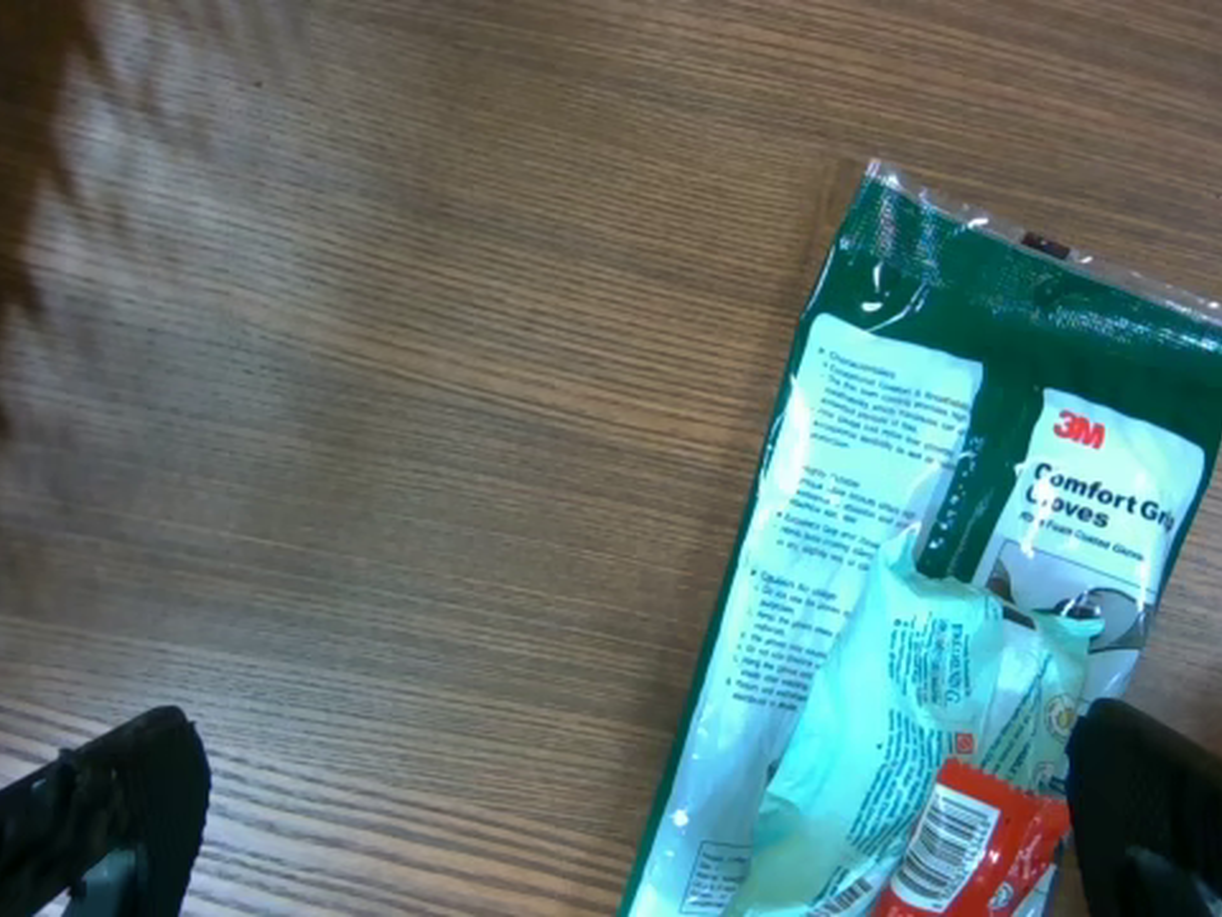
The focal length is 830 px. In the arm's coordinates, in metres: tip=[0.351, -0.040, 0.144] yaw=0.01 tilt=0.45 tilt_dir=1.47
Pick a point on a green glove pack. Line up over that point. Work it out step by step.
Green glove pack: pixel (1006, 393)
Where the gripper would land: (606, 569)
Error right in the image ≈ 0.116 m
Error up in the image ≈ 0.054 m
Image right, in the arm's axes = (cos(yaw), sin(yaw)) = (cos(0.01), sin(0.01)) = (1.000, 0.010)
Image up, in the arm's axes = (-sin(yaw), cos(yaw)) = (-0.010, 1.000)
Move = error right · image right + error up · image up = 0.116 · (1.000, 0.010) + 0.054 · (-0.010, 1.000) = (0.115, 0.055) m
Goal = tip + move = (0.351, -0.040) + (0.115, 0.055) = (0.466, 0.015) m
Distance to move = √(0.115² + 0.055²) = 0.127 m
Lined up to begin with (within 0.02 m)? 0.127 ≥ 0.02, so no
